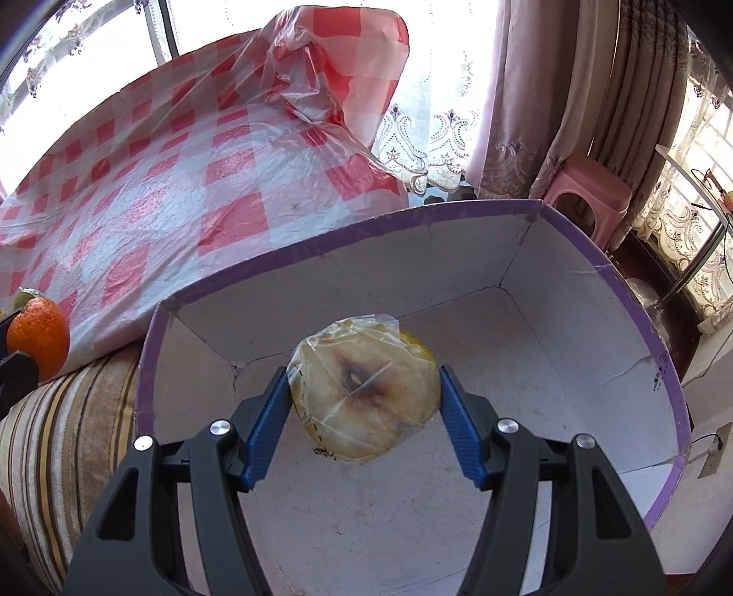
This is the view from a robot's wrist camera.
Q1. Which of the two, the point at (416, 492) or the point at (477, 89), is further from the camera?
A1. the point at (477, 89)

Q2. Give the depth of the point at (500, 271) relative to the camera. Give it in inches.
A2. 10.3 inches

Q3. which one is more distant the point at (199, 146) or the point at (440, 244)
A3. the point at (199, 146)

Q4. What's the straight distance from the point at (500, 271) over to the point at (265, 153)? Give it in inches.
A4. 10.8 inches

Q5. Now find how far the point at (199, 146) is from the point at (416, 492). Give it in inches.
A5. 19.0 inches

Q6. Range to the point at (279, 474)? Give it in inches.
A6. 7.6 inches

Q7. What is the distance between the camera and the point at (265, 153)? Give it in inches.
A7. 10.2 inches

